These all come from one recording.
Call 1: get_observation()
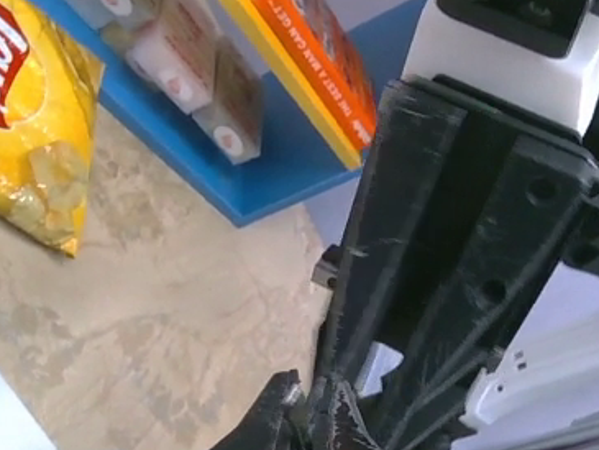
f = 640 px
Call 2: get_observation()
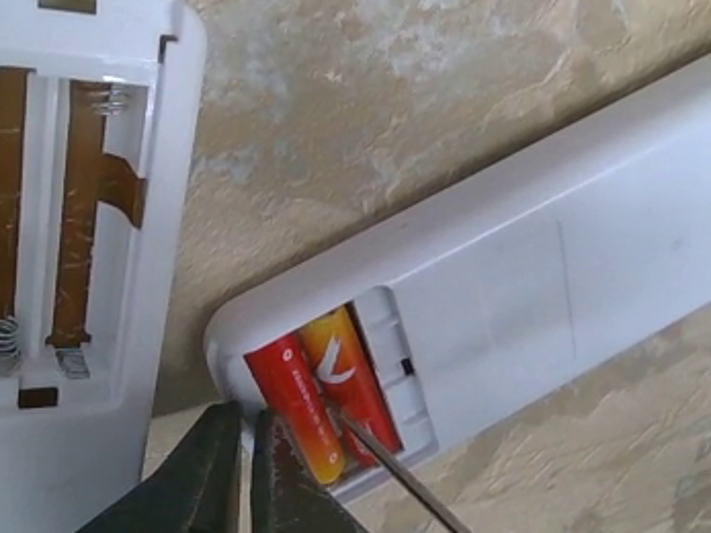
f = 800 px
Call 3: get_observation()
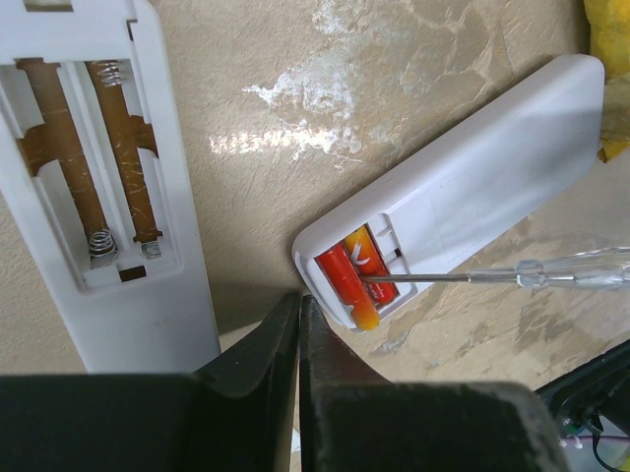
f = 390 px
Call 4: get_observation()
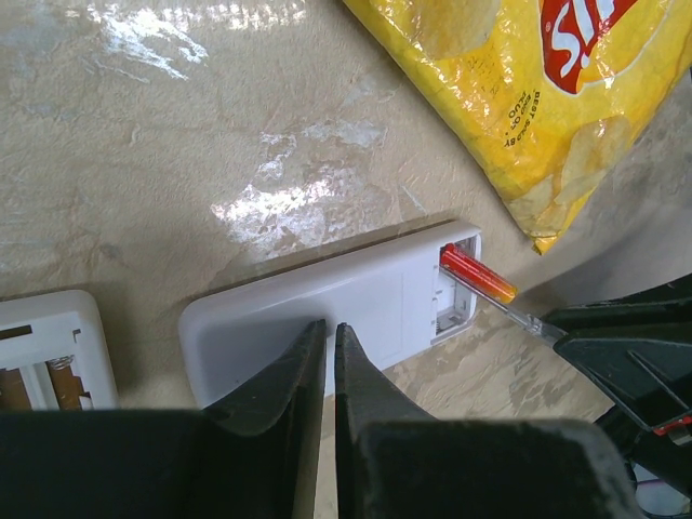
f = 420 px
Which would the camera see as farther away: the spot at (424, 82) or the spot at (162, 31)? The spot at (424, 82).
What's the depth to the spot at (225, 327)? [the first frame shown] 560 millimetres.
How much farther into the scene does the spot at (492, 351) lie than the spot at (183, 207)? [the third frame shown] 170 millimetres.
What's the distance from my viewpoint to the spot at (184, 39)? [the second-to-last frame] 92 millimetres.
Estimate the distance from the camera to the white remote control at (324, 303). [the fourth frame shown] 150 millimetres.
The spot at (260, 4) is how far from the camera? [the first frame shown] 486 millimetres.
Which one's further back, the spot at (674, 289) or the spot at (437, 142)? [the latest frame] The spot at (674, 289).
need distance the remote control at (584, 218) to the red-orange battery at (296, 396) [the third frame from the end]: 64 millimetres.
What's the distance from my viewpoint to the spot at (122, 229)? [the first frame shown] 486 millimetres.
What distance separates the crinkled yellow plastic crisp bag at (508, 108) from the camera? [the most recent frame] 159 millimetres.
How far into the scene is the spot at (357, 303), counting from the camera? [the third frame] 137 millimetres.
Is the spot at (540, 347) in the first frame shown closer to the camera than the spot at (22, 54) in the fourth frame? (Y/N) N.
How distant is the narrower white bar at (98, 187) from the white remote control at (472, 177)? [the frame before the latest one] 115 millimetres.
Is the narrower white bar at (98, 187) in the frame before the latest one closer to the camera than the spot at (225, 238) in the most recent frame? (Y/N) Y.
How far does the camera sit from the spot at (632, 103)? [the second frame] 161 millimetres.
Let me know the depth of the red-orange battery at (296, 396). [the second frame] 143 millimetres.
